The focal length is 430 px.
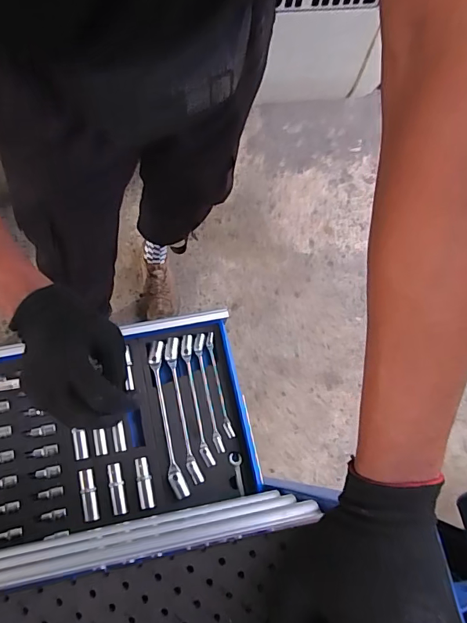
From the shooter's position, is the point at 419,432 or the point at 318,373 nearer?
the point at 419,432

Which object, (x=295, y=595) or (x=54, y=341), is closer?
(x=295, y=595)

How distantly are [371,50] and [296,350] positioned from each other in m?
0.77

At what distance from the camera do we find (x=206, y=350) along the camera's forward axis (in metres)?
0.74

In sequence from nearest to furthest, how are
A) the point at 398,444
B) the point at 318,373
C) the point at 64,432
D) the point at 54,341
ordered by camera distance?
the point at 398,444, the point at 54,341, the point at 64,432, the point at 318,373

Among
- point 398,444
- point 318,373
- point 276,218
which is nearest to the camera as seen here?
point 398,444

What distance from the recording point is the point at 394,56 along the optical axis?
0.752 feet

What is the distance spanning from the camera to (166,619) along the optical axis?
26.6 cm

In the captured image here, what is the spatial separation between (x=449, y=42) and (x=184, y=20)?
0.25 metres

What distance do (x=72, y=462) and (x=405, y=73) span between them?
25.42 inches

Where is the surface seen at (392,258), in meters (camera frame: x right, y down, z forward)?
(0.082, -0.025, 0.241)

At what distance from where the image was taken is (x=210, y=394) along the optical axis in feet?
2.35

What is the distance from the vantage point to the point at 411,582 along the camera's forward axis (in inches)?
9.78

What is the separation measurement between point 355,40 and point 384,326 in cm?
80.7

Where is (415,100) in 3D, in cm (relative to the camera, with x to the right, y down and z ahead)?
(7.9, -9.1, 21.2)

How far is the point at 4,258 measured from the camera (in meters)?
0.40

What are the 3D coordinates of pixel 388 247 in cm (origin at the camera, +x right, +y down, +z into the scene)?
(8.1, -3.1, 24.4)

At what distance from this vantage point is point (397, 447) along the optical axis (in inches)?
10.31

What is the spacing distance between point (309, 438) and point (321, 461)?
0.07m

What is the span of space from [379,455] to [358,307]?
1214 millimetres

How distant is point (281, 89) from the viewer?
3.546ft

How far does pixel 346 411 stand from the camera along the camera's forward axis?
4.466 feet
